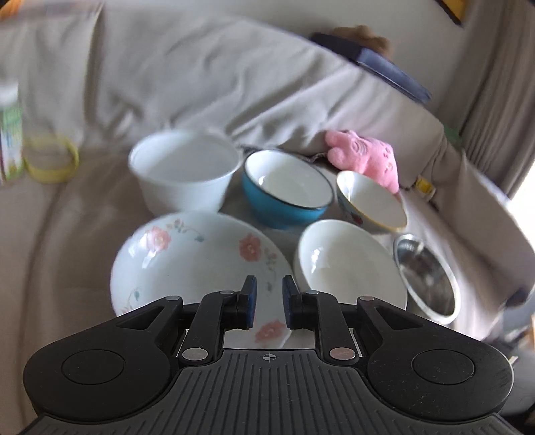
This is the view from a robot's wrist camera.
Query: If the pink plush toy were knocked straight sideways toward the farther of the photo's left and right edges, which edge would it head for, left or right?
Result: left
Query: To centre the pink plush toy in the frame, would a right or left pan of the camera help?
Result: right
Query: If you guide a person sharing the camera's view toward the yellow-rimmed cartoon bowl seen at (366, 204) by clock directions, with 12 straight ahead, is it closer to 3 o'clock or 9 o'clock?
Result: 3 o'clock
